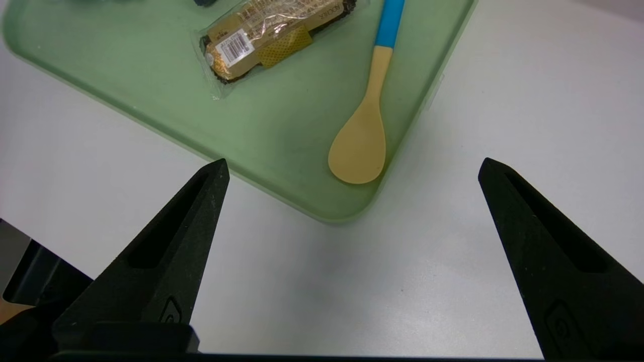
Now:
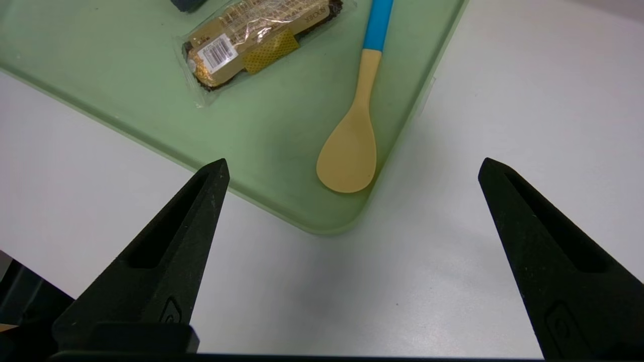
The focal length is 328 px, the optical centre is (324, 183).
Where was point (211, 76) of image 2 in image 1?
[228, 70]
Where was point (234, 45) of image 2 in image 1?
[251, 40]
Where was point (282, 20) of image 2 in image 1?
[297, 16]
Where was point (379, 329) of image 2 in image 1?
[384, 313]
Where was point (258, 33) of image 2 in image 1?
[275, 29]
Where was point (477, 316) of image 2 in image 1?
[477, 302]
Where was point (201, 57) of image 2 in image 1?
[219, 51]
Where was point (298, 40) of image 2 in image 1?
[312, 36]
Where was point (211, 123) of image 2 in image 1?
[227, 115]
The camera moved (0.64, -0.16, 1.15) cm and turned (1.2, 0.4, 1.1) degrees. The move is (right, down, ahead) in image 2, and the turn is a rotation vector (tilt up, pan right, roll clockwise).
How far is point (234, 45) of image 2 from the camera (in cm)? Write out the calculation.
Same point in image 1: (251, 40)
Lens distortion: small
With the camera's turn undone = (251, 40) rotated by (-1.2, -0.4, -1.1) degrees = (247, 49)
Shift in x = 247 - 234 = 13 px
Pixels from centre = 247 - 324 = -77 px
Depth = (focal length * move right - pixels from centre * move ahead) / shift = (328 * 0.64 - (-77) * 1.15) / 13 = (209.92 - (-88.55)) / 13 = 298.47 / 13 = 23.0 cm
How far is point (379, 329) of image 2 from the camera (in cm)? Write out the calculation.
Same point in image 1: (384, 313)
Lens distortion: small
With the camera's turn undone = (384, 313) rotated by (-1.2, -0.4, -1.1) degrees = (385, 320)
Shift in y = 320 - 329 = -9 px, too small to triangulate
Estimated depth ≈ 22.9 cm
